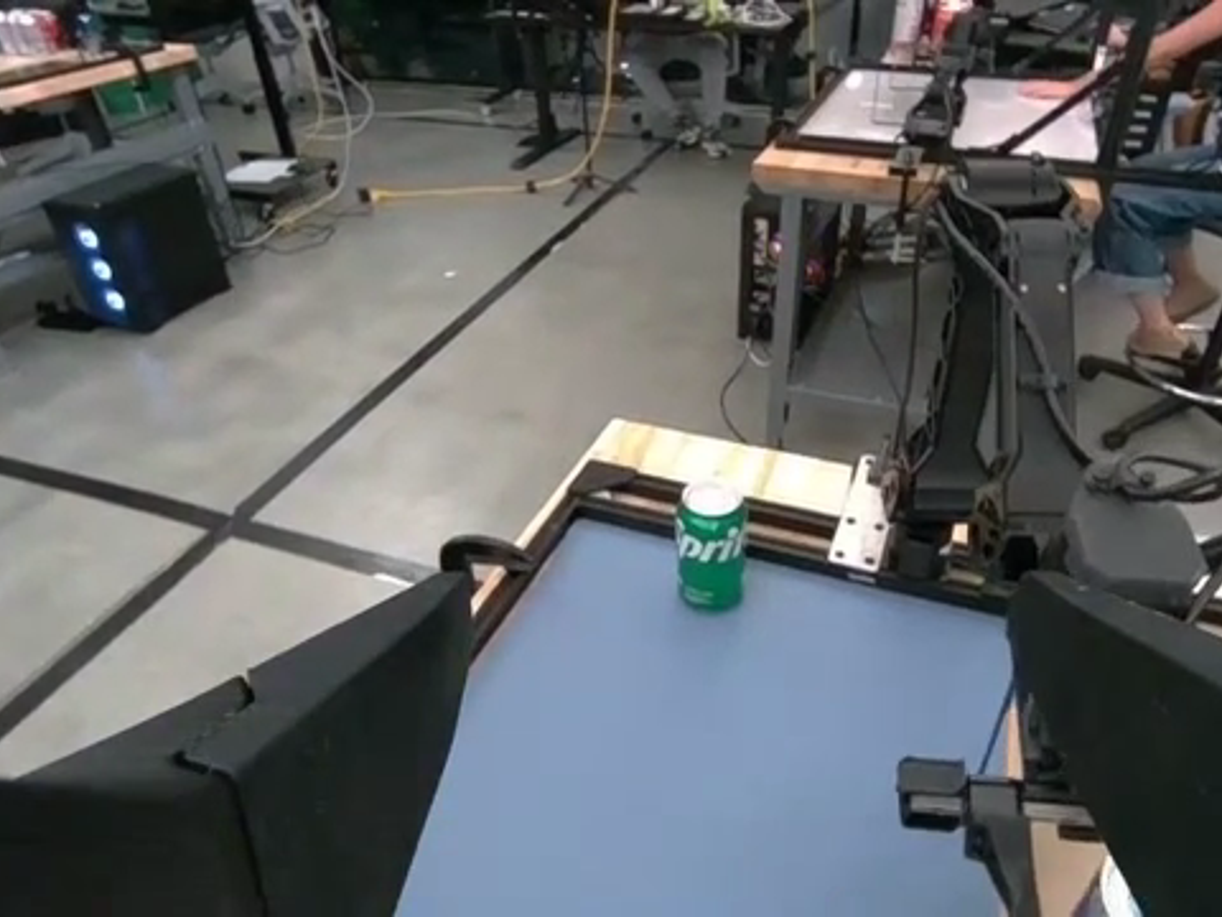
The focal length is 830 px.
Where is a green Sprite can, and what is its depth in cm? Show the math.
Position in the image: (709, 523)
Edges: (678, 546), (744, 546)
Size in the image = 744 - 678 = 66 px
Physical size ≈ 6.0 cm
Distance from the camera = focal length · physical size / size in the image = 830 · 6.0 / 66 = 75.5 cm
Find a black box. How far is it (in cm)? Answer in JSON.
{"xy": [133, 227], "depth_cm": 288.8}
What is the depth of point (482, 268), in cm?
347.7
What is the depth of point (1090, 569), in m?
0.437
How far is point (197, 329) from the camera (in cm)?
307.8
